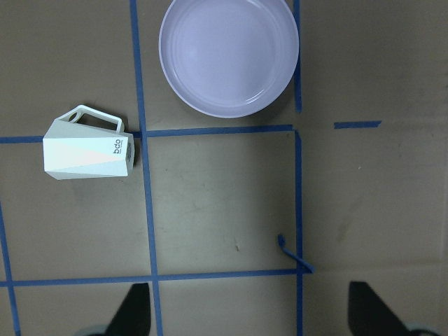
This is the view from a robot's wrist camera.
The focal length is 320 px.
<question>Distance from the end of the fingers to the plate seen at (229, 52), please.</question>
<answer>39.4 centimetres</answer>
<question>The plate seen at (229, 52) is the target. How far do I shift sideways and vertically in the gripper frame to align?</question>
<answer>left 0.8 centimetres, then up 19.6 centimetres</answer>
